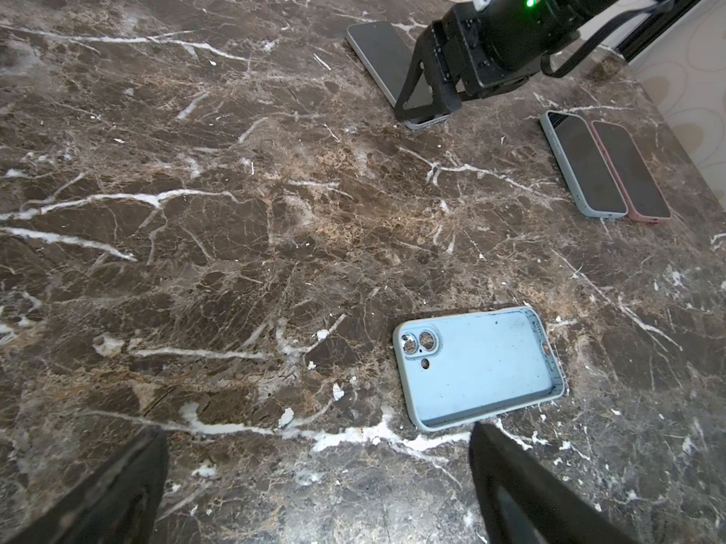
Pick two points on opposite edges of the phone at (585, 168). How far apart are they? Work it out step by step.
Physical size ≈ 15.0 cm
Opposite edges: (561, 112), (607, 218)
Size in pixels = √((607 − 561)² + (218 − 112)²) = 116 px
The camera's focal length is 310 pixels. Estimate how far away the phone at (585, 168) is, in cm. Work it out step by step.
Distance = focal length × physical size ÷ size in pixels = 310 × 15.0 ÷ 116 = 40.1 cm
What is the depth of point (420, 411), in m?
0.23
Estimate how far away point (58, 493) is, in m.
0.16
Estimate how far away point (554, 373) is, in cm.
26.7
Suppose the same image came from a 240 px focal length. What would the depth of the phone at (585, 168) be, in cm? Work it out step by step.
Distance = focal length × physical size ÷ size in pixels = 240 × 15.0 ÷ 116 = 31.0 cm
